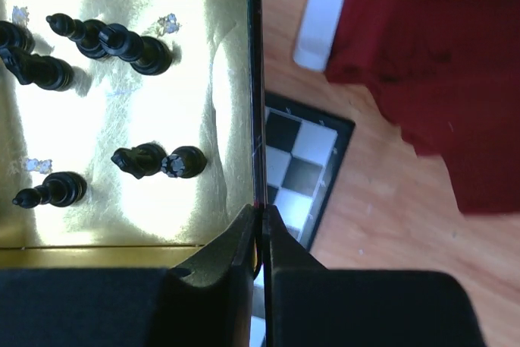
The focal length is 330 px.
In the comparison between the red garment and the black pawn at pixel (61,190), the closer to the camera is the black pawn.
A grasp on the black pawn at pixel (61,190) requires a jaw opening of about 1.6 centimetres.
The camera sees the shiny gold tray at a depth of 18.3 centimetres.
